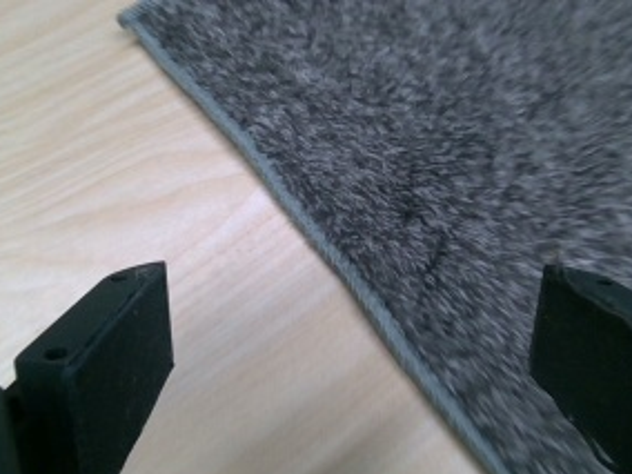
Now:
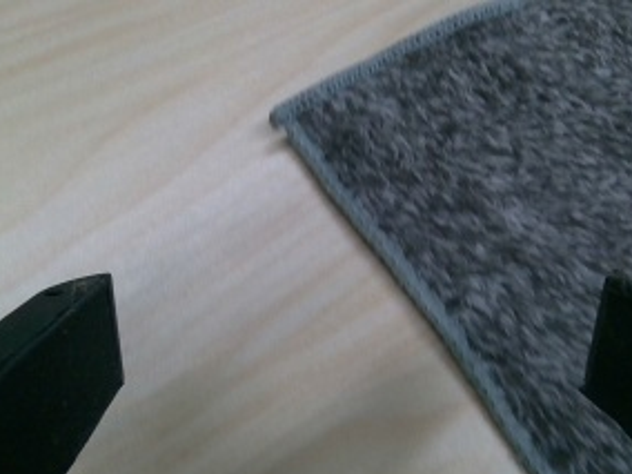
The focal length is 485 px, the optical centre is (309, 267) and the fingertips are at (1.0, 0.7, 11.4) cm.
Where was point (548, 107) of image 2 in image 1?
[337, 7]
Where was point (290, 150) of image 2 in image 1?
[136, 42]
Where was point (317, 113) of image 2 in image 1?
[153, 15]
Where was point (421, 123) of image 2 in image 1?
[236, 21]
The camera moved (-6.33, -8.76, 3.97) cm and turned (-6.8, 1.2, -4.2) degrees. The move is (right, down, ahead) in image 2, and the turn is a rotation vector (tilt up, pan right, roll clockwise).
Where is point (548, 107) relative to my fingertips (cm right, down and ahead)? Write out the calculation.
In image 1: (337, 7)
Lens distortion: small
Without the rotation = (337, 7) rotated by (6.8, -1.2, 4.2) degrees = (351, -69)
Shift in x = 351 − 548 = -197 px
Pixels from centre = 351 − 309 = 42 px
Depth = (focal length × move right − pixels from centre × move ahead) ÷ shift = (485 × (-6.33) − 42 × 3.97) ÷ (-197) = (-3070.05 − 166.74) ÷ (-197) = -3236.79 ÷ (-197) = 16.4 cm
Right of the camera = (x − centre x) × depth ÷ focal length = (548 − 309) × 16.4 ÷ 485 = 8.1 cm
Down from the camera = (y − centre y) × depth ÷ focal length = (107 − 267) × 16.4 ÷ 485 = -5.4 cm
Offset = (right, down, depth) − fingertips = (8.1, -5.4, 16.4) − (1.0, 0.7, 11.4) = (7.1, -6.1, 5.0) cm
Between the fingers? no
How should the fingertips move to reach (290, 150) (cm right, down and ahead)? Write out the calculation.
In image 1: (136, 42)
Lens distortion: small
Without the rotation = (136, 42) rotated by (6.8, -1.2, 4.2) degrees = (133, -48)
Shift in y = -48 − 150 = -198 px
Pixels from centre = -48 − 267 = -315 px
Depth = (focal length × move down − pixels from centre × move ahead) ÷ shift = (485 × (-8.76) − (-315) × 3.97) ÷ (-198) = (-4248.6 − (-1250.55)) ÷ (-198) = -2998.05 ÷ (-198) = 15.1 cm
Right of the camera = (x − centre x) × depth ÷ focal length = (290 − 309) × 15.1 ÷ 485 = -0.6 cm
Down from the camera = (y − centre y) × depth ÷ focal length = (150 − 267) × 15.1 ÷ 485 = -3.6 cm
Offset = (right, down, depth) − fingertips = (-0.6, -3.6, 15.1) − (1.0, 0.7, 11.4) = (-1.6, -4.3, 3.7) cm
Between the fingers? no
